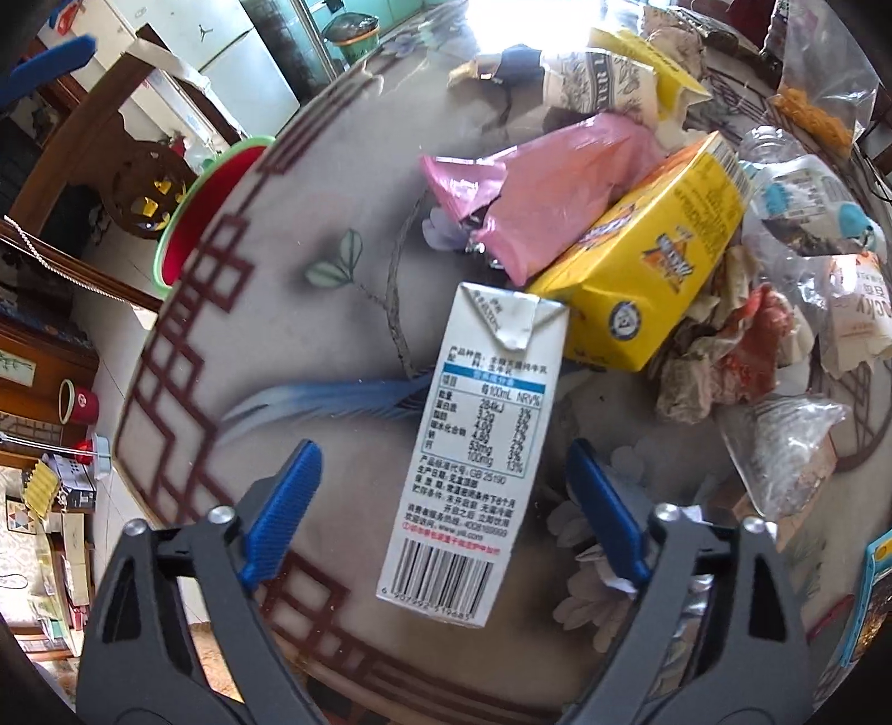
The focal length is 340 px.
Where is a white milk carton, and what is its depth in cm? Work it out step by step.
Pixel: (473, 469)
Endpoints: (416, 439), (536, 471)
Size in the image = sqrt((536 - 416)^2 + (471 - 439)^2) = 124 px
Physical size ≈ 3.7 cm
Distance from the camera = focal length * physical size / size in the image = 340 * 3.7 / 124 = 10.1 cm
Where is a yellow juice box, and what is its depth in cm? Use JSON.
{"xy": [640, 279], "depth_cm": 9.7}
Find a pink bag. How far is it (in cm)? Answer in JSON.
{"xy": [547, 183], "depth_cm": 13.8}
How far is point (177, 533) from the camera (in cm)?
6.0
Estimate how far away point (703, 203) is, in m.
0.097
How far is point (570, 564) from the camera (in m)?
0.128
